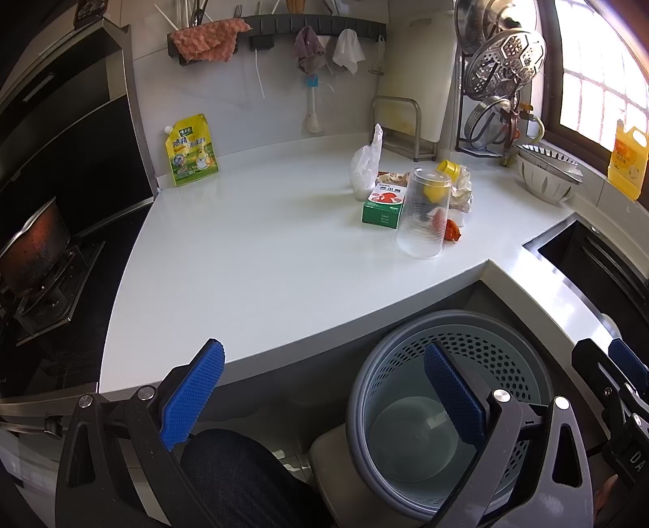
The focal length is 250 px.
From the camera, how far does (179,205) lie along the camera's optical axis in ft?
1.477

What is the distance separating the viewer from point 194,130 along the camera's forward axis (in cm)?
50.7

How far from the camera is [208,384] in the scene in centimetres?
8.9

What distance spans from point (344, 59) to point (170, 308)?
2.188 ft

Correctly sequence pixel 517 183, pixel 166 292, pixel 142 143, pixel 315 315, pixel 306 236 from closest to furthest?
pixel 315 315, pixel 166 292, pixel 306 236, pixel 142 143, pixel 517 183

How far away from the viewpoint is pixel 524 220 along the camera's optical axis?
356 millimetres

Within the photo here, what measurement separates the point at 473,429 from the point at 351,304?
0.180 m

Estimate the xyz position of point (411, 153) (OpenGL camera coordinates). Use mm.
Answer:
(231, 316, -581)

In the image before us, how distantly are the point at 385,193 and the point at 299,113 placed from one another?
436mm

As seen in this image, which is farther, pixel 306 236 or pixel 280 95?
pixel 280 95

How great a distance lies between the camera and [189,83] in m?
0.424

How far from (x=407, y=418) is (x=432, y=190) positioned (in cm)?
39.7

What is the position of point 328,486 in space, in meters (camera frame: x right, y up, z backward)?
(0.007, -0.391, -0.329)

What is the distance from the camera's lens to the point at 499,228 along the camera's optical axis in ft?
1.095

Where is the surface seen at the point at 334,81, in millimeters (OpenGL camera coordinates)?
(26, 543, -559)

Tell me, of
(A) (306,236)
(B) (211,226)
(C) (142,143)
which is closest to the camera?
(A) (306,236)

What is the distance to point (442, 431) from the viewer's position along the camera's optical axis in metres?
0.370

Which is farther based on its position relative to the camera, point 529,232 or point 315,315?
point 529,232

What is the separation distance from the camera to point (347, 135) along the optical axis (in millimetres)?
687

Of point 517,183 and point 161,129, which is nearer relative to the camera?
point 161,129

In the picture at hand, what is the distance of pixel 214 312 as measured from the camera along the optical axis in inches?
9.18

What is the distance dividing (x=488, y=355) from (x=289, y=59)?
0.790m

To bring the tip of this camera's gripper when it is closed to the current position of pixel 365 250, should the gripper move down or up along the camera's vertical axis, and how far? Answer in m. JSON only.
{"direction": "up", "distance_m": 0.061}

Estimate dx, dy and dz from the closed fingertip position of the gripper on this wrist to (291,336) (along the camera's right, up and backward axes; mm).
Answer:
(-29, -22, -80)

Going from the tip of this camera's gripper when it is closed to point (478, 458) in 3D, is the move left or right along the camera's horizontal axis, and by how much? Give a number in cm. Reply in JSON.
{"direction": "right", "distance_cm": 4.0}

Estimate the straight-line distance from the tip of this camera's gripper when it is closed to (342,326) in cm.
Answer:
9.4

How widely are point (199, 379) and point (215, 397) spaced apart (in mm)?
181
